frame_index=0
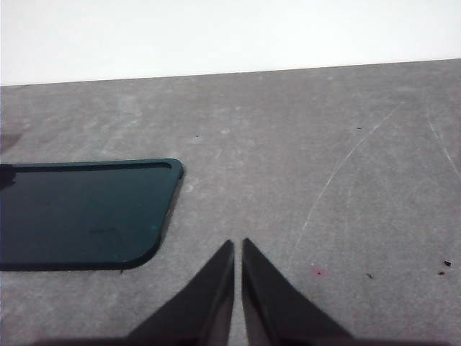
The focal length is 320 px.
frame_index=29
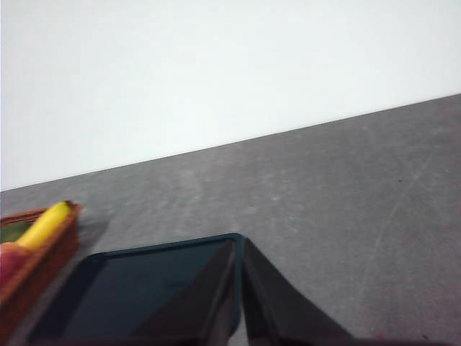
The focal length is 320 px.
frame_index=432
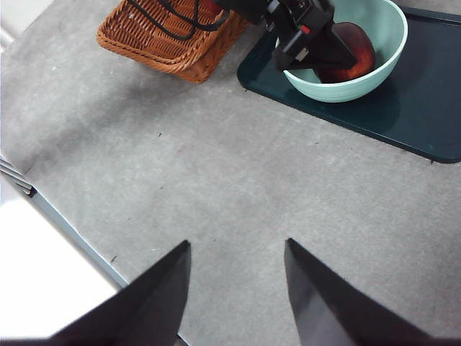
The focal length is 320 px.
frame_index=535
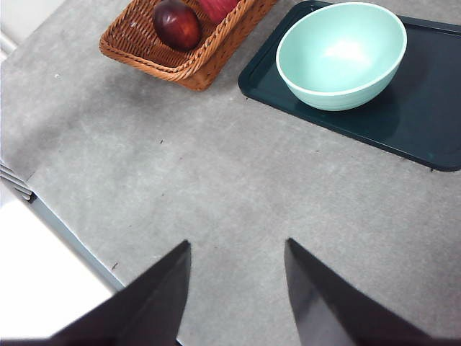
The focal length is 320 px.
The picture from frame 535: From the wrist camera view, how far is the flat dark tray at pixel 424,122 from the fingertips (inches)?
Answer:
10.6 in
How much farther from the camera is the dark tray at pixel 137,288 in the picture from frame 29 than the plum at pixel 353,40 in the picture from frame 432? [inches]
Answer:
5.0 in
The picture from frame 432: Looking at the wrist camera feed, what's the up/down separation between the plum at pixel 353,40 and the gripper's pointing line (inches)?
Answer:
up: 3.0 in
